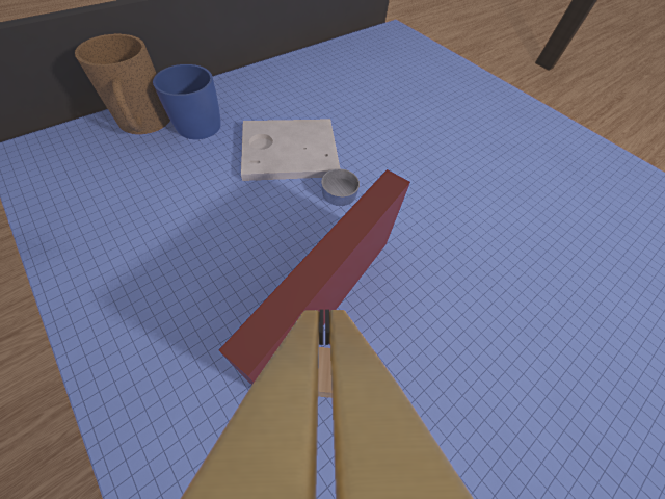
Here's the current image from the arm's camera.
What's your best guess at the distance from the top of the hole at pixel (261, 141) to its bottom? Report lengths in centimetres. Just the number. 0.8
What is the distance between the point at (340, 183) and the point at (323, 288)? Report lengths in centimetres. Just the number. 23.2
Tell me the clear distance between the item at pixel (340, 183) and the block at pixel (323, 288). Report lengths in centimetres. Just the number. 5.1
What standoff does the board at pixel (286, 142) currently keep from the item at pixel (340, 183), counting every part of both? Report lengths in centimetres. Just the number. 0.5
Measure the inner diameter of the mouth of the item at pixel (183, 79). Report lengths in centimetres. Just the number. 7.1
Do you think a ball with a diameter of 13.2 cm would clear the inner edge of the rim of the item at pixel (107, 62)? No.
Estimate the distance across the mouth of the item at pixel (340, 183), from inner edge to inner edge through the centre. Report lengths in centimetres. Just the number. 4.8
